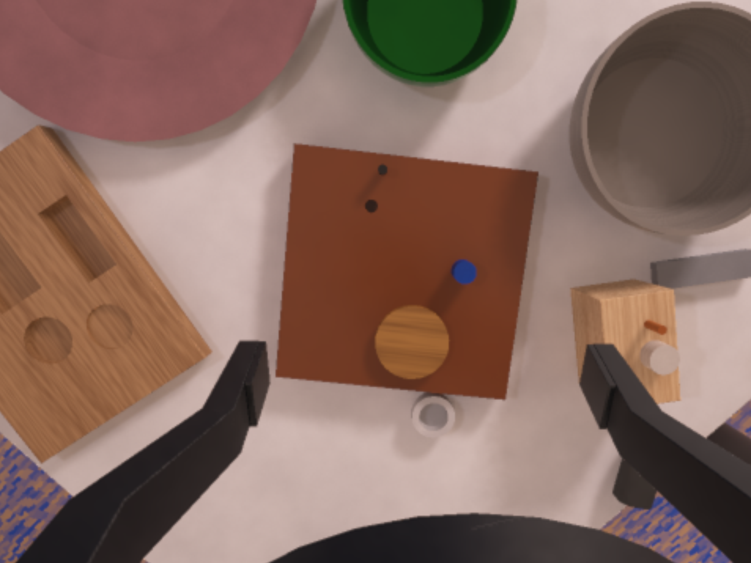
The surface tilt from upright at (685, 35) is 17°.
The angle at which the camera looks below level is 84°.
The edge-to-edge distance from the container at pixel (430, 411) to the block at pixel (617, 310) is 0.09 metres.
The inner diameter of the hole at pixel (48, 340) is 0.03 metres.
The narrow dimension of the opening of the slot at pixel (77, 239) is 0.02 metres.
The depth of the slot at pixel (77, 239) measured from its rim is 0.01 metres.
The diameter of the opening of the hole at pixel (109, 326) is 0.03 metres.
